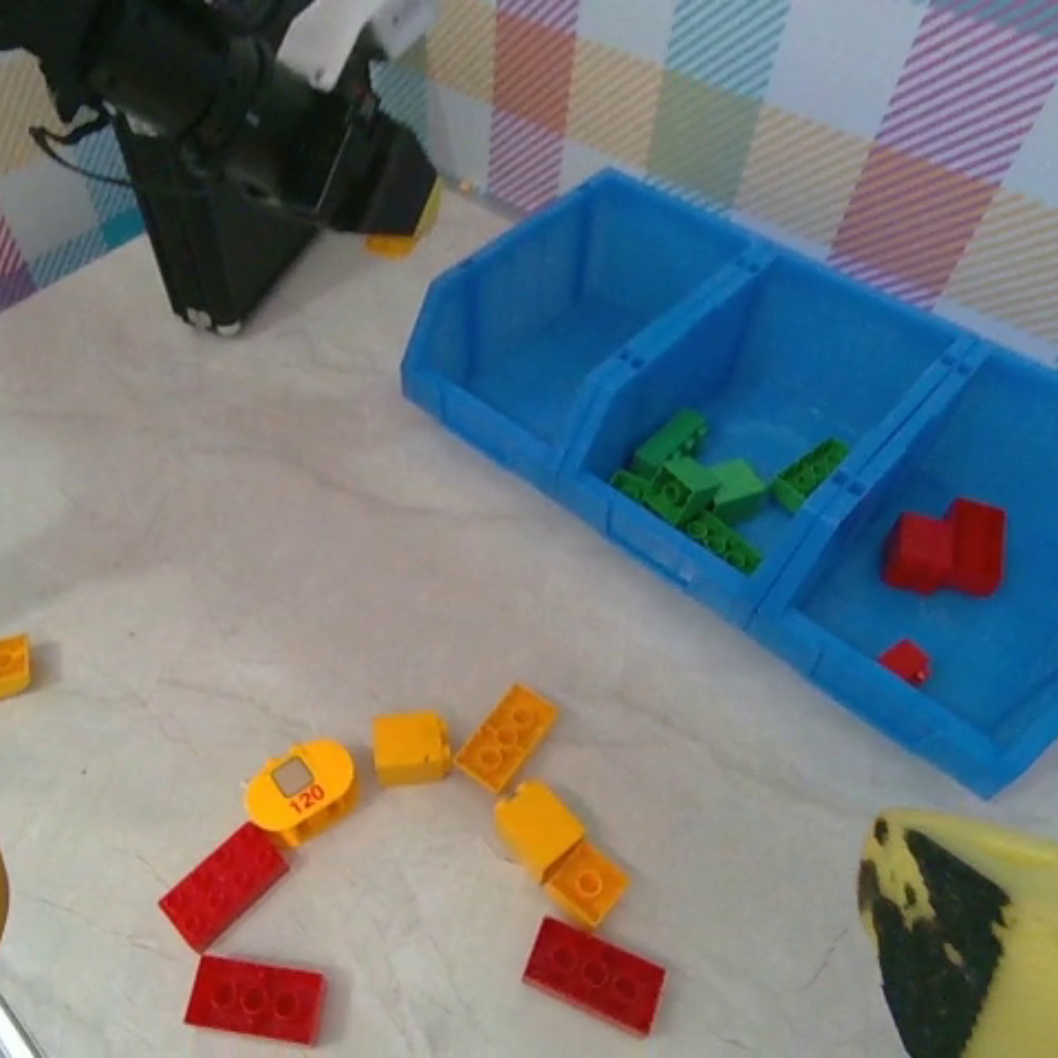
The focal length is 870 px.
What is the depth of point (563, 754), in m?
0.518
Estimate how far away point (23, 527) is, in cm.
64.0
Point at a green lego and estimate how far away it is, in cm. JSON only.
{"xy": [794, 479], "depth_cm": 60.8}
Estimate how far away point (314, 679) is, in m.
0.555
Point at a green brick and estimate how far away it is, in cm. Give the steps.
Pixel: (682, 490)
Opposite edges: (656, 474), (704, 506)
Size in pixels = sqrt((704 - 656)^2 + (506 - 474)^2) = 58 px
Real size: about 3.8 cm
Depth = focal length * real size / size in pixels = 870 * 3.8 / 58 = 57.0 cm
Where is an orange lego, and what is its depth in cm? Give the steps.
Pixel: (505, 739)
Opposite edges: (474, 780), (540, 697)
Size in pixels = sqrt((540 - 474)^2 + (780 - 697)^2) = 106 px
Real size: about 6.4 cm
Depth = focal length * real size / size in pixels = 870 * 6.4 / 106 = 52.5 cm
